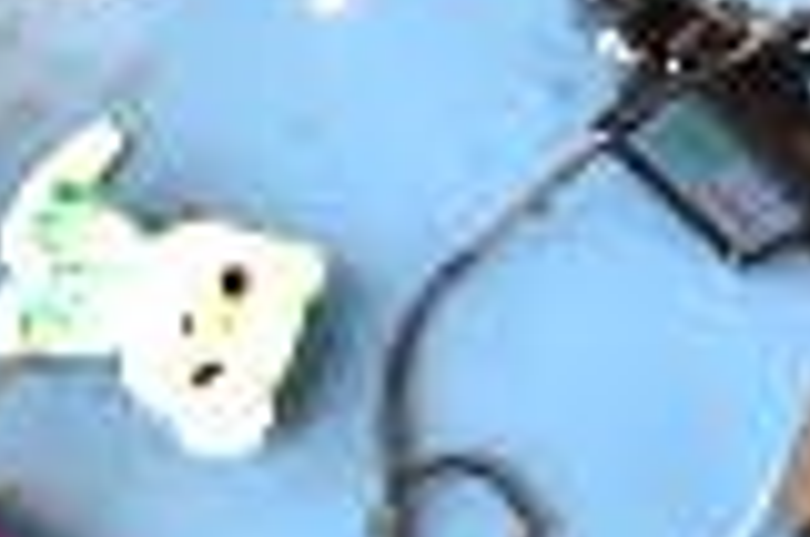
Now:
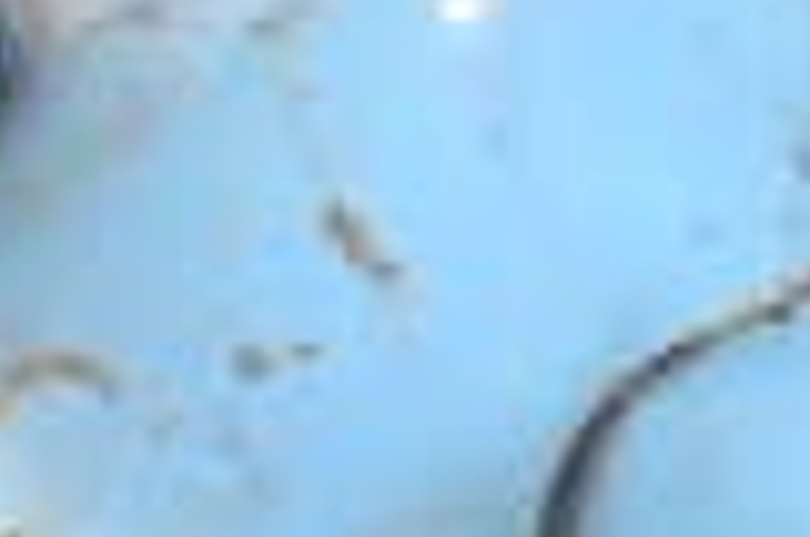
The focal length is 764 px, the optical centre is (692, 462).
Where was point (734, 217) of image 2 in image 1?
[500, 140]
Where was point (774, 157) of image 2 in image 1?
[529, 84]
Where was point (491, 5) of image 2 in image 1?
[289, 23]
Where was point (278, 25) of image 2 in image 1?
[128, 81]
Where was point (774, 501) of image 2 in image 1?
[577, 355]
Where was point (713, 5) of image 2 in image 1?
out of view
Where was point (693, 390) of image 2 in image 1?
[488, 277]
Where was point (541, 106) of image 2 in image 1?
[334, 94]
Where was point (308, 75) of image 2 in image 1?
[157, 116]
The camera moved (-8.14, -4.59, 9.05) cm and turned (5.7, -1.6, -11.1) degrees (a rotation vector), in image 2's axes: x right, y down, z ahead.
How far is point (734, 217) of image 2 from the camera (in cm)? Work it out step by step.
Same point in image 1: (500, 140)
Lens distortion: too large to triangulate
Depth: about 33.9 cm
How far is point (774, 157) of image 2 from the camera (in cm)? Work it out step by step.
Same point in image 1: (529, 84)
Lens distortion: too large to triangulate
Depth: about 35.3 cm
